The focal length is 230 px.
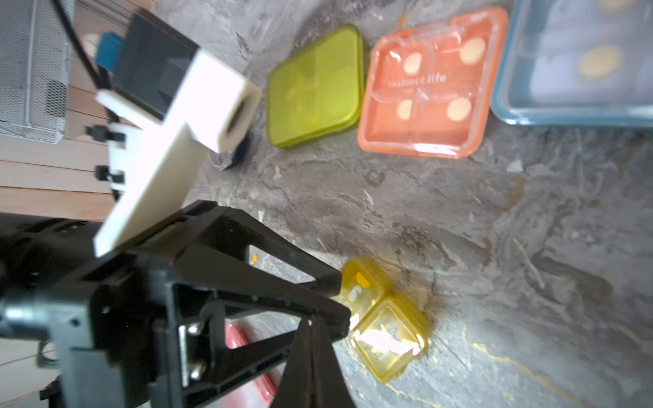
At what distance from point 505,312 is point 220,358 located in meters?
0.140

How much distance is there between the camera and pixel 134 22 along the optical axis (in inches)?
3.23

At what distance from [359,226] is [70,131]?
73.0 centimetres

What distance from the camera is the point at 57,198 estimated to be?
0.525 metres

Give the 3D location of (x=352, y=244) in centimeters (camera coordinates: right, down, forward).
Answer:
(3.0, 3.1, 17.4)

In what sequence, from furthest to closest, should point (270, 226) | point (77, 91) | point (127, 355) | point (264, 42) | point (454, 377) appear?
point (77, 91)
point (264, 42)
point (270, 226)
point (454, 377)
point (127, 355)

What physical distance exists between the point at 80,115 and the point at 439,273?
2.616 feet

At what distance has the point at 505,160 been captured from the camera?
11.8 cm

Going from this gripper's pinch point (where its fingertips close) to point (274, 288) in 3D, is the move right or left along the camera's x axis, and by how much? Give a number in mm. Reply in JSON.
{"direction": "left", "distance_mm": 18}

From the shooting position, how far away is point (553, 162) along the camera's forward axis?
10.7 cm

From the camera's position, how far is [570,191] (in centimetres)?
10.3

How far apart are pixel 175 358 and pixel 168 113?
0.088 m

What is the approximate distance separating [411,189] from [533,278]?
0.234 ft

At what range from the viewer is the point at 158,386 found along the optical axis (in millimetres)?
90

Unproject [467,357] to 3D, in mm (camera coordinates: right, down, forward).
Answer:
(85, 80, 125)

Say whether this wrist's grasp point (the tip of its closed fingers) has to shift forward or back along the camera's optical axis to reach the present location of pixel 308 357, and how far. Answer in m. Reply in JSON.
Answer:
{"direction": "back", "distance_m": 0.024}

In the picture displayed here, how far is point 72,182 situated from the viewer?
543 mm

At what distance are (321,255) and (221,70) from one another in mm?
145

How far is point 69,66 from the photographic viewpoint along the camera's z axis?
0.493 m

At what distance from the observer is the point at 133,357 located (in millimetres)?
83

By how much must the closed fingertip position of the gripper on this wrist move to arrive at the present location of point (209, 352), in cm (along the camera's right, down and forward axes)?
(-4.5, 1.0, 0.3)

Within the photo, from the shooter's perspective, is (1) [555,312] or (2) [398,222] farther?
(2) [398,222]

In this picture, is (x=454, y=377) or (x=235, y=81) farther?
(x=454, y=377)

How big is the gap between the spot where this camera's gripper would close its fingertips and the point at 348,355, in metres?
0.099

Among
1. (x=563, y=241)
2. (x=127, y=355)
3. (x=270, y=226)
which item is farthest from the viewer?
(x=270, y=226)

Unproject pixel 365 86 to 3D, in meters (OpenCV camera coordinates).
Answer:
(0.036, -0.074, 0.158)

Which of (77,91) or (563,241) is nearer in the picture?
(563,241)
